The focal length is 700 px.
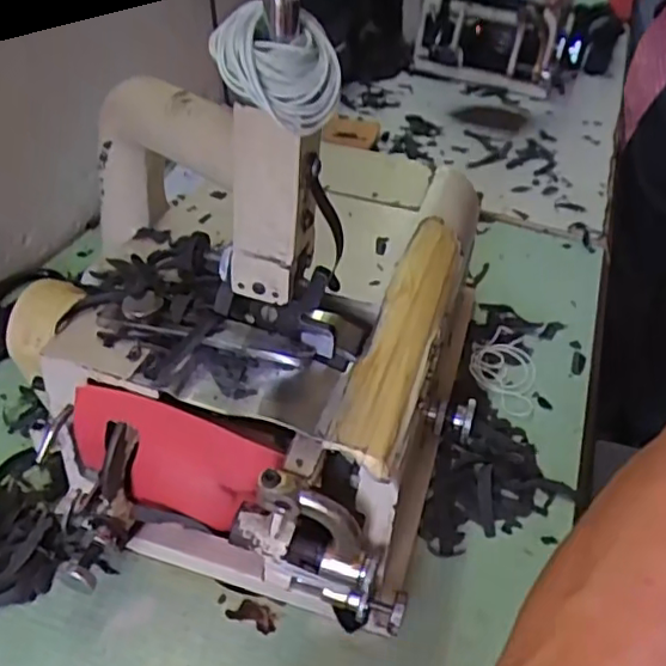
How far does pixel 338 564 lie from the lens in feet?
1.34

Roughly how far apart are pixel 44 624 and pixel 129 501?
0.288ft

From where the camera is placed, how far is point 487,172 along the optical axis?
1087 mm

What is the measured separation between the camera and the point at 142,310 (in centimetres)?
43.4

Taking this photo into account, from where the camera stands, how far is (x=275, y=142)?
336 millimetres

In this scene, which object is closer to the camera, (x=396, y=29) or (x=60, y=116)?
(x=60, y=116)

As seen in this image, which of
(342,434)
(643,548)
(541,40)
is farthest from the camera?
(541,40)

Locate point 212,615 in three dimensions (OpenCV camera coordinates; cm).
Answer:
(-7.7, 18.1, 45.8)

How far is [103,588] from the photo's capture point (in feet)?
1.53

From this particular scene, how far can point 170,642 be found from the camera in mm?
444

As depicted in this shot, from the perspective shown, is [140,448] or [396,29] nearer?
[140,448]

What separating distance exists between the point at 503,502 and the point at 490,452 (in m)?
0.05

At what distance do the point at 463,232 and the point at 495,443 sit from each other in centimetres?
23.9

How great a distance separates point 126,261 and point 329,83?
22.2cm

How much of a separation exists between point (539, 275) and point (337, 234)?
53.0 centimetres

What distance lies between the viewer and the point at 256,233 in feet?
1.25

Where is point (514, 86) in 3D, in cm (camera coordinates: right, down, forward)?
(44.5, -60.3, 170.4)

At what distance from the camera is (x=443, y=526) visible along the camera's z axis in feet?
1.71

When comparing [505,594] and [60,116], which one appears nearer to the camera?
[505,594]

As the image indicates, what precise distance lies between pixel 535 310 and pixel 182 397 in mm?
526

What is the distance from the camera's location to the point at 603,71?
1.65 metres

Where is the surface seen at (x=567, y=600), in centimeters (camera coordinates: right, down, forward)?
(9.3, 10.6, 27.9)

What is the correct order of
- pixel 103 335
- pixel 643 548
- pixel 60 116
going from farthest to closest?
pixel 60 116 → pixel 103 335 → pixel 643 548
